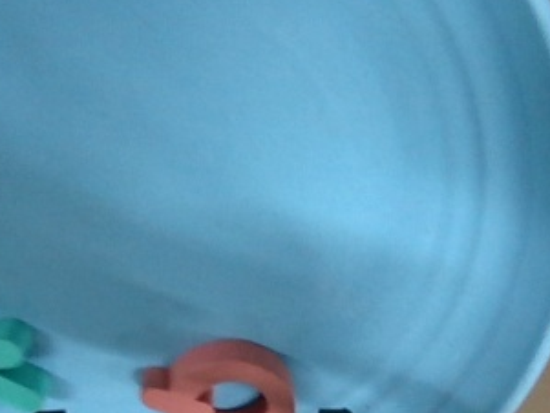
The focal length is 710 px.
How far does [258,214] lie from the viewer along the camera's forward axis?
156mm

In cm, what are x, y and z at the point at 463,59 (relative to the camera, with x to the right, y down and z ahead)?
(3.5, -2.7, 13.2)

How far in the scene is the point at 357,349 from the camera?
171 mm

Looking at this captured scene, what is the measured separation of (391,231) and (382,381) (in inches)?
1.53

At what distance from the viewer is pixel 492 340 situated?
0.153 meters

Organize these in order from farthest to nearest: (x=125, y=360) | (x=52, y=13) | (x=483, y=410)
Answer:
(x=125, y=360) > (x=483, y=410) > (x=52, y=13)

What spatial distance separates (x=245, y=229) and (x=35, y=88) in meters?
0.054

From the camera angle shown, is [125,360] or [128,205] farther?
[125,360]

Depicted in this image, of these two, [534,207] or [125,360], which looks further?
[125,360]

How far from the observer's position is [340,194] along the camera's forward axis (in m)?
0.153

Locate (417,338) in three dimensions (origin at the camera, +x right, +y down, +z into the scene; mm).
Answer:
(33, 30, 166)

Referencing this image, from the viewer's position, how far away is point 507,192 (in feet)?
0.463

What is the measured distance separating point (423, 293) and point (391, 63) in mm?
54

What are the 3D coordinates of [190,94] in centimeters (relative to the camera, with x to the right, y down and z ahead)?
(-1.7, -2.3, 14.2)

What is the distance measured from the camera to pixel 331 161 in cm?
14.9

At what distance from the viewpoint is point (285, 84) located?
5.55 inches

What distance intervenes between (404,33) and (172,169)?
0.055 m

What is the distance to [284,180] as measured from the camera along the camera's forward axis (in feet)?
0.497

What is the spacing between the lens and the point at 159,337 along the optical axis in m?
0.172

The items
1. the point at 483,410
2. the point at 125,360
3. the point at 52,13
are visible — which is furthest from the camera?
the point at 125,360

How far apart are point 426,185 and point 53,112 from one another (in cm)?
7.9

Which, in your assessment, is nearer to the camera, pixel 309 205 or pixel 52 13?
pixel 52 13

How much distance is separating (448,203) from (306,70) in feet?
0.137
